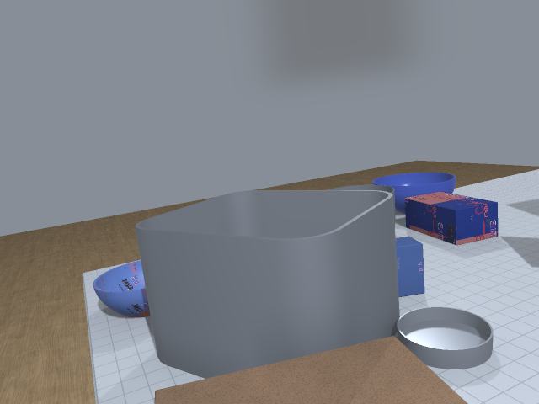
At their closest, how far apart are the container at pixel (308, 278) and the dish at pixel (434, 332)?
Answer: 0.5 centimetres
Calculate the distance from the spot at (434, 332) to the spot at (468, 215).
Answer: 28.1 centimetres
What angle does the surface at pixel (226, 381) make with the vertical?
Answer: 90°
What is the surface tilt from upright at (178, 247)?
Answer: 0°
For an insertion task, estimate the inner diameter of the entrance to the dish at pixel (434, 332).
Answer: 7.2 centimetres
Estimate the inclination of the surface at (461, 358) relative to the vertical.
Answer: 3°
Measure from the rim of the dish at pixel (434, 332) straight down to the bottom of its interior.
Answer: 1.3 centimetres
